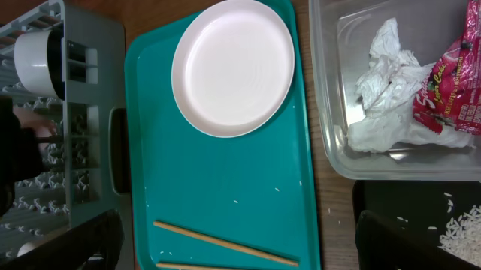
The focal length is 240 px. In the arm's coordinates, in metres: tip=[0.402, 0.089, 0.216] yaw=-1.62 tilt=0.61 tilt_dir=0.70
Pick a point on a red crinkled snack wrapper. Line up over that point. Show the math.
Red crinkled snack wrapper: at (448, 98)
Spot straight below the gripper: (317, 164)
Gap right in the picture ≈ 0.112 m
Gap up in the picture ≈ 0.066 m
Picture right, in the arm's axes = (cos(yaw), sin(yaw)) = (cos(-1.62), sin(-1.62)) = (-0.049, -0.999)
Picture up, in the arm's axes = (-sin(yaw), cos(yaw)) = (0.999, -0.049)
Move = gap right · picture right + gap up · picture up = 0.112 · (-0.049, -0.999) + 0.066 · (0.999, -0.049) = (0.060, -0.115) m
Goal = tip + move = (0.402, 0.089) + (0.060, -0.115) = (0.462, -0.026) m
Length of the move = √(0.060² + (-0.115)²) = 0.130 m
Already lined up (within 0.02 m)? 0.130 ≥ 0.02, so no
